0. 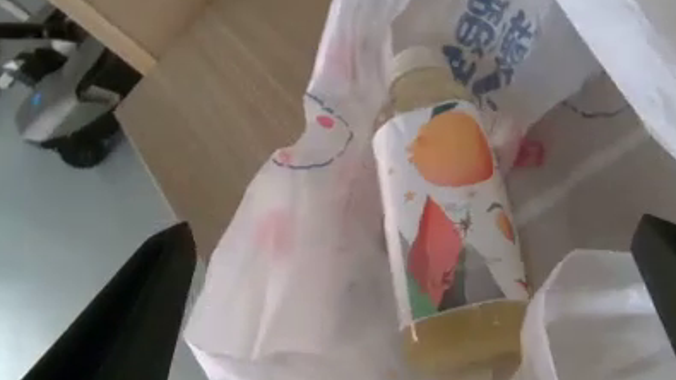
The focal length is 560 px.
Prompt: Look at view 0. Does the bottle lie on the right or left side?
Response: right

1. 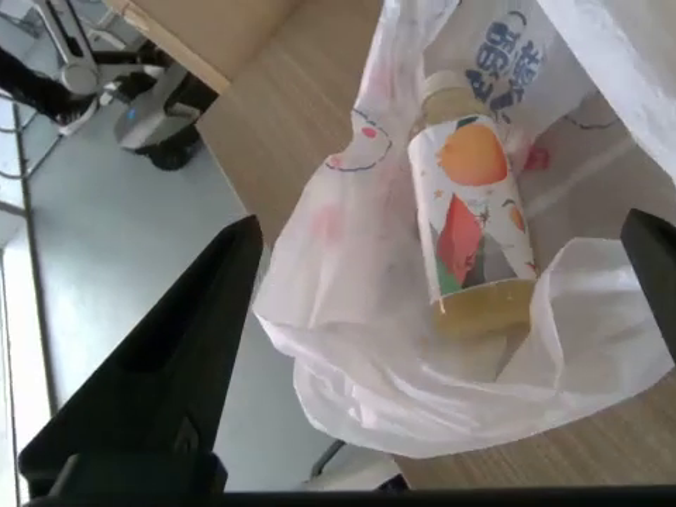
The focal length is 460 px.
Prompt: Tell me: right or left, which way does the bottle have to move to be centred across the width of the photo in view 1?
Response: left

